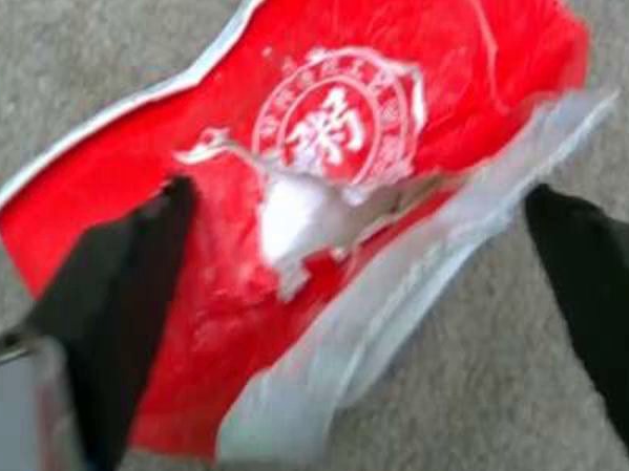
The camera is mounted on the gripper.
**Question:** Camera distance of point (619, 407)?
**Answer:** 0.100 m

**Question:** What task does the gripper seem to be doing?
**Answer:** It seems to be picking up a torn piece of packaging from the ground.

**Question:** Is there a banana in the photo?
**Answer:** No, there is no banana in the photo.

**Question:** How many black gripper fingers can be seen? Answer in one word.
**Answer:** Two

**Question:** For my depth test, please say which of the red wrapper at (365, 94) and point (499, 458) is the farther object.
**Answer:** point (499, 458)

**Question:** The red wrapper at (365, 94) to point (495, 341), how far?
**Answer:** 0.078 m

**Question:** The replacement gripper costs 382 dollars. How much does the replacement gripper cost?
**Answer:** The replacement gripper costs 382 dollars.

